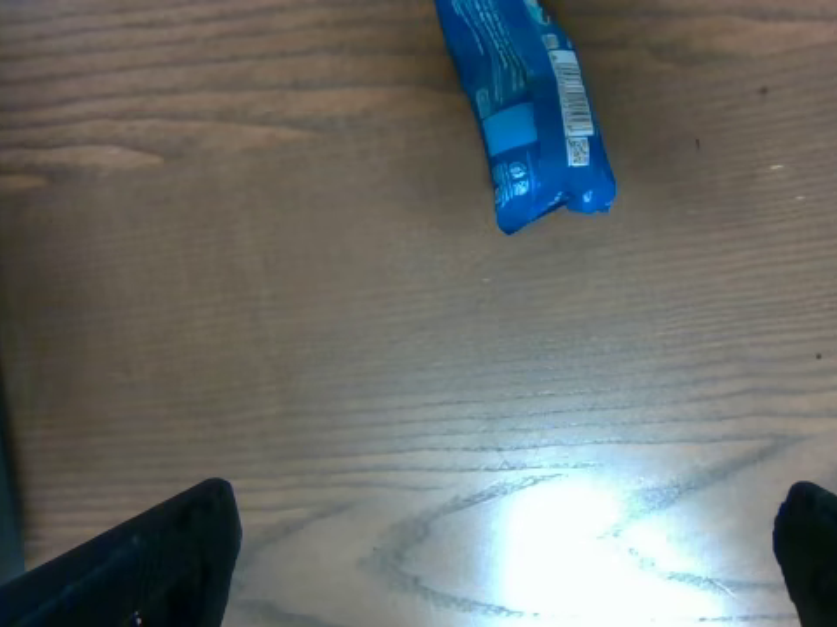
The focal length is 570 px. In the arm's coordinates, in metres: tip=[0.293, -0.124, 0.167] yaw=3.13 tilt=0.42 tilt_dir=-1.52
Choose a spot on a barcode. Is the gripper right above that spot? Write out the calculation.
Barcode: pixel (565, 68)
Spot straight below the gripper: (511, 372)
Offset right in the image ≈ 0.021 m
Offset up in the image ≈ 0.131 m
Image right, in the arm's axes = (cos(yaw), sin(yaw)) = (cos(3.13), sin(3.13)) = (-1.000, 0.012)
Image up, in the arm's axes = (-sin(yaw), cos(yaw)) = (-0.012, -1.000)
Move = offset right × image right + offset up × image up = 0.021 × (-1.000, 0.012) + 0.131 × (-0.012, -1.000) = (-0.023, -0.131) m
New position = tip + move = (0.293, -0.124) + (-0.023, -0.131) = (0.270, -0.255) m
Length of the move = √((-0.023)² + (-0.131)²) = 0.133 m
Lined up (within 0.02 m)? 0.133 ≥ 0.02, so no
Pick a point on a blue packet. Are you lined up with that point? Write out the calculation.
Blue packet: pixel (511, 51)
Spot straight below the gripper: (511, 372)
Offset right in the image ≈ -0.001 m
Offset up in the image ≈ 0.138 m
Image right, in the arm's axes = (cos(yaw), sin(yaw)) = (cos(3.13), sin(3.13)) = (-1.000, 0.012)
Image up, in the arm's axes = (-sin(yaw), cos(yaw)) = (-0.012, -1.000)
Move = offset right × image right + offset up × image up = -0.001 × (-1.000, 0.012) + 0.138 × (-0.012, -1.000) = (-0.001, -0.138) m
New position = tip + move = (0.293, -0.124) + (-0.001, -0.138) = (0.292, -0.262) m
Length of the move = √((-0.001)² + (-0.138)²) = 0.138 m
Lined up (within 0.02 m)? 0.138 ≥ 0.02, so no
